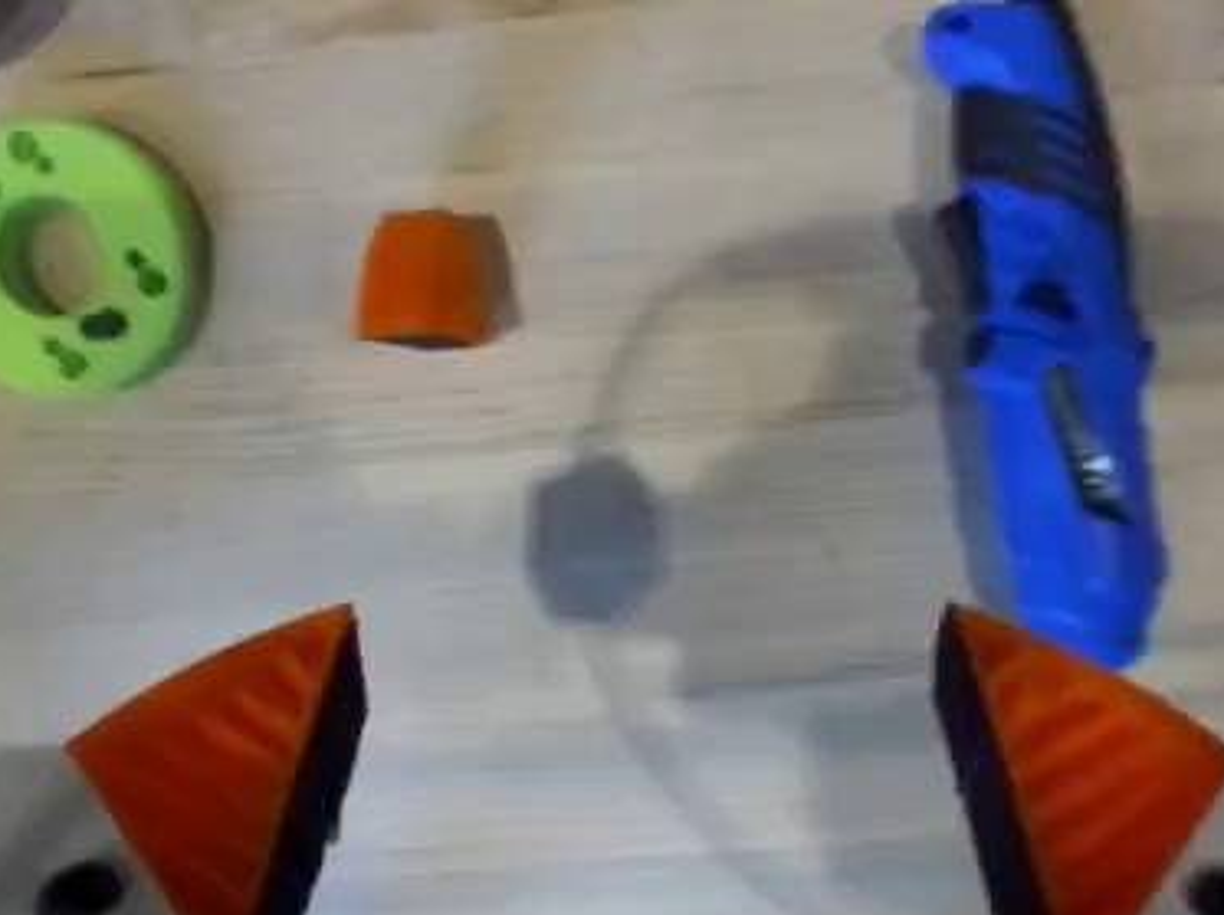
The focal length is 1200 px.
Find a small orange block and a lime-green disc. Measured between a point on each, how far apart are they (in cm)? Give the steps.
Small orange block: pixel (424, 309), depth ≈ 32.1 cm
Lime-green disc: pixel (44, 165), depth ≈ 38.3 cm
Gap in the image plane ≈ 14.5 cm
Depth gap = 38.3 - 32.1 = 6.2 cm
Straight-line distance = sqrt(gap in the image plane^2 + depth gap^2) = sqrt(14.5^2 + 6.2^2) = 15.8 cm
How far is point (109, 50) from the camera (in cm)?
39.4
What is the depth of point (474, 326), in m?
0.374
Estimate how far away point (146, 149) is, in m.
0.388
